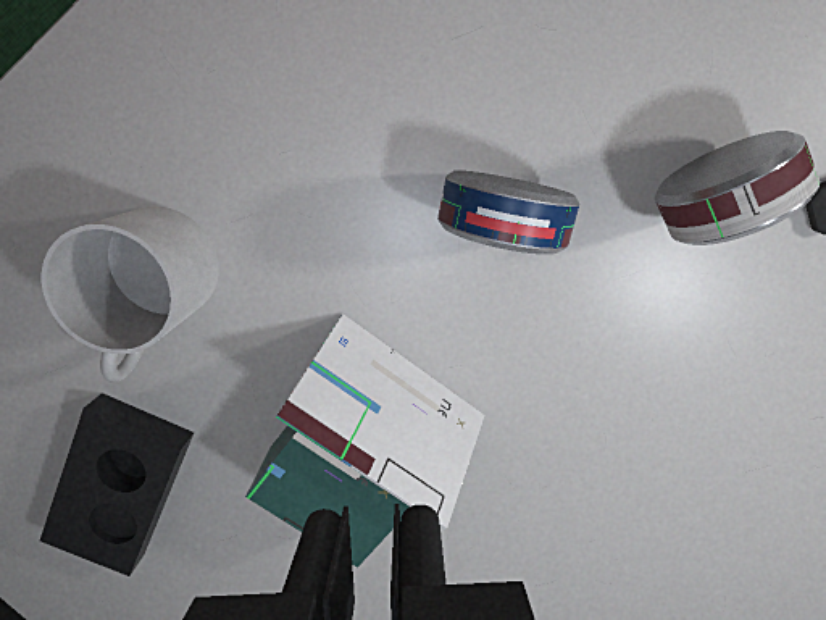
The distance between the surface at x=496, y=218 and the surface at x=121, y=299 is 28.7 cm.
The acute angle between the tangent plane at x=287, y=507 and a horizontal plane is 0°.
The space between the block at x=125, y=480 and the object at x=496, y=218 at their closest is 27.1 cm.
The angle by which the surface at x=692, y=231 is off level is 61°.
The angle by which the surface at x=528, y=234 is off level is 12°.
